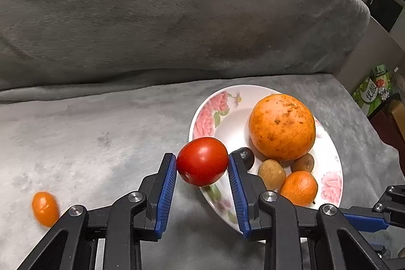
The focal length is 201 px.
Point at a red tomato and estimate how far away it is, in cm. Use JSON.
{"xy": [203, 161], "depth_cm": 11.0}
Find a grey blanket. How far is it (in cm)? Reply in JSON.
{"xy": [91, 151], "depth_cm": 16.3}
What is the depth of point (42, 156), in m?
0.14
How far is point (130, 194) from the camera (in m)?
0.08
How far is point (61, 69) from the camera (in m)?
0.17
